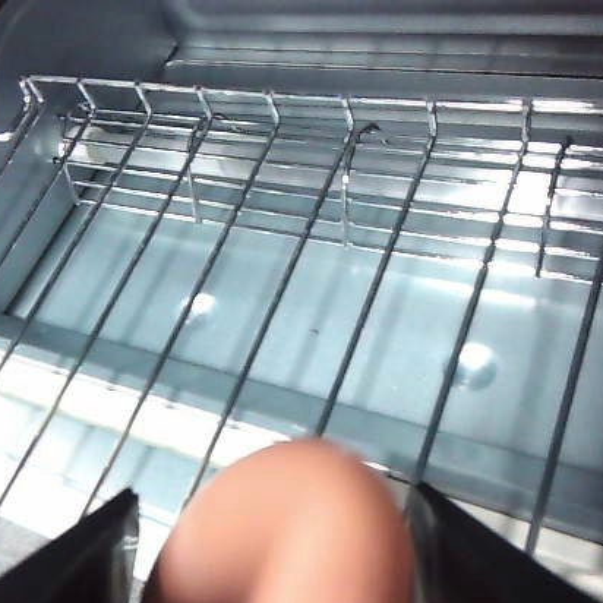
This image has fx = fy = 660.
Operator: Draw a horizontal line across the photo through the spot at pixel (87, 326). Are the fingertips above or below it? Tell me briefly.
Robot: In the photo, the fingertips are below the spot at pixel (87, 326).
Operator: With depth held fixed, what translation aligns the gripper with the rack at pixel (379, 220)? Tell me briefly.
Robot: Just 3.8 cm right and 2.9 cm up.
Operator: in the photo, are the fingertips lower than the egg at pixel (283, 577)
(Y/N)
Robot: N.
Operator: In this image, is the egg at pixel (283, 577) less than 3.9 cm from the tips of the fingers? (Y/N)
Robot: Y
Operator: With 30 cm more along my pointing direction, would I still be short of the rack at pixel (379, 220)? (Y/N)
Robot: N
